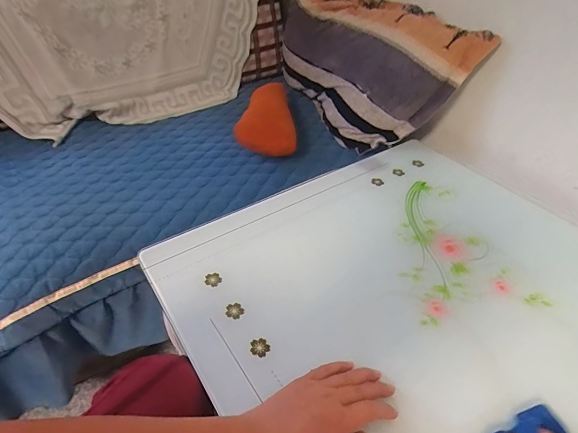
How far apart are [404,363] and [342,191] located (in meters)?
0.364

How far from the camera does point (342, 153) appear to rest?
906mm

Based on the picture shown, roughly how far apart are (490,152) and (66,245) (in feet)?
2.892

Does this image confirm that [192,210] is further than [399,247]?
Yes

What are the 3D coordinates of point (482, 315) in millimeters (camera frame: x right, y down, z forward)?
(282, 145, 546)

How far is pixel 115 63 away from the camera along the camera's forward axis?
0.990m

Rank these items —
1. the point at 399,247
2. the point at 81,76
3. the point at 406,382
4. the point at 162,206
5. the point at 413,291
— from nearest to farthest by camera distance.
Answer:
the point at 406,382, the point at 413,291, the point at 399,247, the point at 162,206, the point at 81,76

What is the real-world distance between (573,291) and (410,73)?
1.605 ft

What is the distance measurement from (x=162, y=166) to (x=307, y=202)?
1.194ft

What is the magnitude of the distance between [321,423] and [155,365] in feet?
0.684

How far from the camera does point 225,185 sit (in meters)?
0.797

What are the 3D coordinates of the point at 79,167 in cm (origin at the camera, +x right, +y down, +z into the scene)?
(-47.8, -11.3, 85.3)

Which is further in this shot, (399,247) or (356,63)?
(356,63)

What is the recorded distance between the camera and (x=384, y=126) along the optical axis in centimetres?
84.9

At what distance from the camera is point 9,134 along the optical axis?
92.8 cm

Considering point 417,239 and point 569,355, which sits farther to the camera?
point 417,239

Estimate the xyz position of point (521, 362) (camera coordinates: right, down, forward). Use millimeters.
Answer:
(305, 192, 490)

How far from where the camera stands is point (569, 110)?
71.2 cm

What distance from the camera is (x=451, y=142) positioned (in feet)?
2.943

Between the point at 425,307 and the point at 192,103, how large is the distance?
85.7 centimetres

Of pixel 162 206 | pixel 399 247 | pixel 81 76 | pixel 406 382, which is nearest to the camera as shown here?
pixel 406 382

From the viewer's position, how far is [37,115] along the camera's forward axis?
3.034 ft

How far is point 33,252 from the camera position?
0.651 meters
